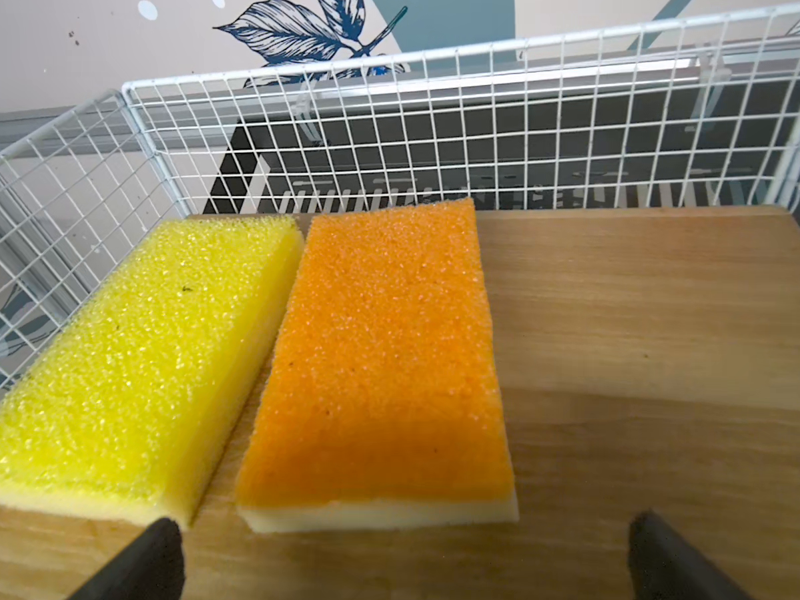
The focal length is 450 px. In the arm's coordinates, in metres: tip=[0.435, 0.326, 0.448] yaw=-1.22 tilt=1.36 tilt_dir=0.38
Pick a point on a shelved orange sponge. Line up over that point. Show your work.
Shelved orange sponge: at (377, 437)
Going straight down, the gripper lands at: (414, 579)
Error right in the picture ~ -0.006 m
Error up in the picture ~ 0.024 m
Picture right, in the arm's axes = (cos(yaw), sin(yaw)) = (cos(-1.22), sin(-1.22)) = (0.344, -0.939)
Picture up, in the arm's axes = (-sin(yaw), cos(yaw)) = (0.939, 0.344)
Move = error right * picture right + error up * picture up = -0.006 * (0.344, -0.939) + 0.024 * (0.939, 0.344) = (0.020, 0.014) m
Target = tip + move = (0.435, 0.326) + (0.020, 0.014) = (0.455, 0.340) m
Length of the move = sqrt(0.020**2 + 0.014**2) = 0.024 m
Lined up before moving (within 0.02 m)? 0.024 >= 0.02, so no
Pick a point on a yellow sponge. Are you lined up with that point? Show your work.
Yellow sponge: at (102, 442)
Going straight down, the gripper lands at: (414, 579)
Error right in the picture ~ -0.084 m
Error up in the picture ~ 0.030 m
Picture right, in the arm's axes = (cos(yaw), sin(yaw)) = (cos(-1.22), sin(-1.22)) = (0.344, -0.939)
Picture up, in the arm's axes = (-sin(yaw), cos(yaw)) = (0.939, 0.344)
Move = error right * picture right + error up * picture up = -0.084 * (0.344, -0.939) + 0.030 * (0.939, 0.344) = (-0.001, 0.089) m
Target = tip + move = (0.435, 0.326) + (-0.001, 0.089) = (0.434, 0.415) m
Length of the move = sqrt((-0.001)**2 + 0.089**2) = 0.089 m
Lined up (within 0.02 m)? 0.089 >= 0.02, so no
